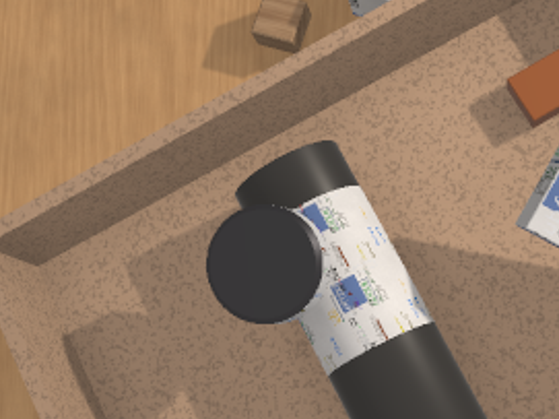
Estimate how far from the lens pixel <289, 269> is. [centimeters] No need to be exact. Say it as you would aloud.
=> eighty-six centimetres
camera to the block at <281, 23> distance pls
[centimeters] No need to be exact. Say it as you would aloud.
=> ninety-nine centimetres
Estimate how far from the lens pixel <351, 162> is. [centimeters] No need to be exact. Say it as you would aloud.
=> ninety-nine centimetres
I'd like the distance from the camera to pixel <182, 159>. [centimeters] No need to be exact. Say it as you would aloud.
=> ninety-five centimetres
What is the distance between the block at <281, 23> and pixel <496, 329>, measured point to point? [centimeters] No need to be exact. Say it as you would aloud.
=> twenty-nine centimetres
